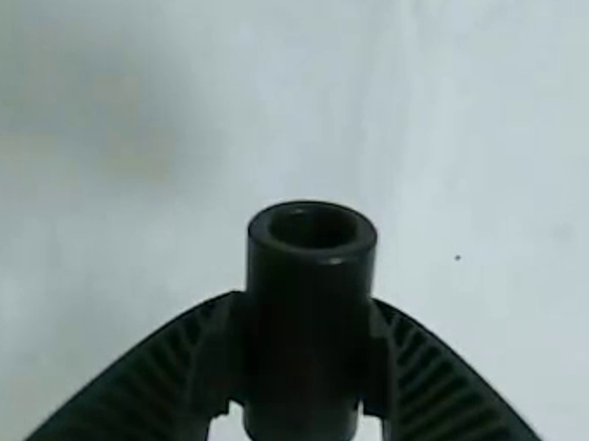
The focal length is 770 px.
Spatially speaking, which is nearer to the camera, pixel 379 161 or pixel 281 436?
pixel 281 436

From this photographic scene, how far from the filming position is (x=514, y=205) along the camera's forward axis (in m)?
0.175

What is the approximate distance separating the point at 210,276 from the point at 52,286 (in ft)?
0.109

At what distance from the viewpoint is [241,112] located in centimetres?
16.5

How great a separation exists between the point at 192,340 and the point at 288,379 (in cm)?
1.7

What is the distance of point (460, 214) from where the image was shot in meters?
0.174

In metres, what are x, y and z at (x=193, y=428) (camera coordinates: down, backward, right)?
(0.027, -0.103, -0.013)

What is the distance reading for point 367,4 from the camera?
16.3 centimetres

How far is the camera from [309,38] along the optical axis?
0.163 meters

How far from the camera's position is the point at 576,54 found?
169mm

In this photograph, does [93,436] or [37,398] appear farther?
[37,398]

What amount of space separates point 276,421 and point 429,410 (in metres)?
0.034

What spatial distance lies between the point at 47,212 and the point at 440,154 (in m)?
0.085

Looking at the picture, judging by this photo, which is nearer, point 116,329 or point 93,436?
point 93,436

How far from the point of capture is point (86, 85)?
0.161 meters

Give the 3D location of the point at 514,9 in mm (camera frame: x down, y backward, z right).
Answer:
(-46, -166, 48)

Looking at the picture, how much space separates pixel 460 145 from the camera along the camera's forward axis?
0.560ft

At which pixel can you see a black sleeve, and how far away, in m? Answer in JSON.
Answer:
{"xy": [310, 260], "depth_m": 0.115}
